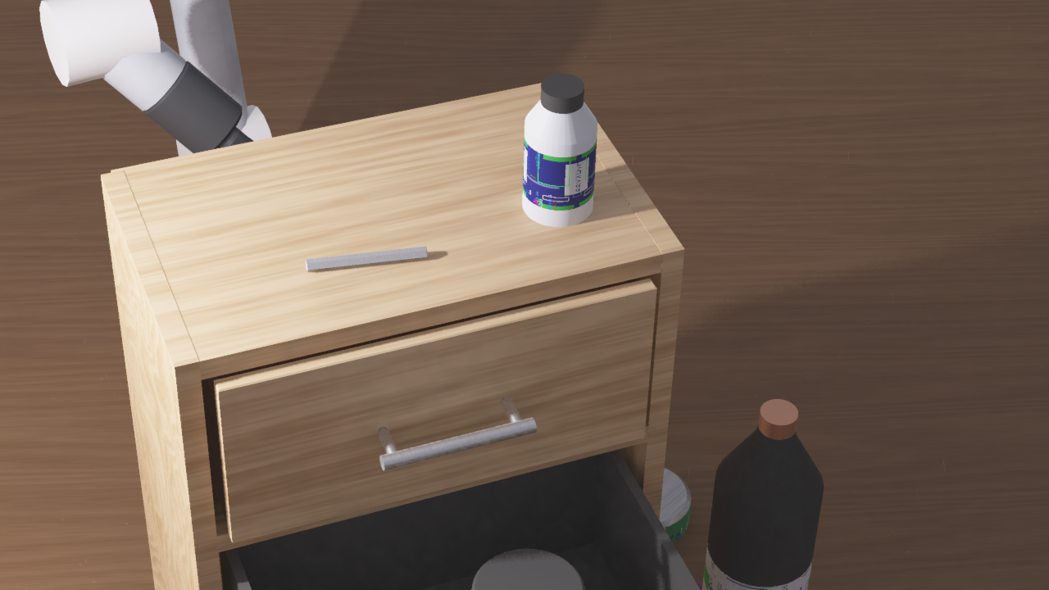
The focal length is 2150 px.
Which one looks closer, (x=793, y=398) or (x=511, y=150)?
(x=511, y=150)

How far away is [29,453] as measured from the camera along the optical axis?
207.6 centimetres

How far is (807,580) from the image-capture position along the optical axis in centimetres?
179.3

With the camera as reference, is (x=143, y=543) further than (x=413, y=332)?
Yes

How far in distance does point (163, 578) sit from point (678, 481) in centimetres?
51.0

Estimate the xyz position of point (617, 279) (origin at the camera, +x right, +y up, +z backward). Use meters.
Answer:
(0.065, 0.011, -1.509)

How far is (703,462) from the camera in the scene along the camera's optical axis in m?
2.089

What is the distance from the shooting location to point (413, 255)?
4.900 feet

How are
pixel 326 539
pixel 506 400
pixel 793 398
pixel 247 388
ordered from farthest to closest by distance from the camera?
pixel 793 398, pixel 326 539, pixel 506 400, pixel 247 388

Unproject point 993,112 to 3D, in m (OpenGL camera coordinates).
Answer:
(0.554, 0.215, -2.543)

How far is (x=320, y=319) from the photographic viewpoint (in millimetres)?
1449

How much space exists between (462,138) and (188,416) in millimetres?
314

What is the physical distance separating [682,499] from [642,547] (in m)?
0.368

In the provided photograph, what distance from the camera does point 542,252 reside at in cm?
150.8

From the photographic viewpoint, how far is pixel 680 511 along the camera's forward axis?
199.0 cm

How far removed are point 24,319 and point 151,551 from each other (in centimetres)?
49.4

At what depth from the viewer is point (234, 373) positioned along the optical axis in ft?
5.408
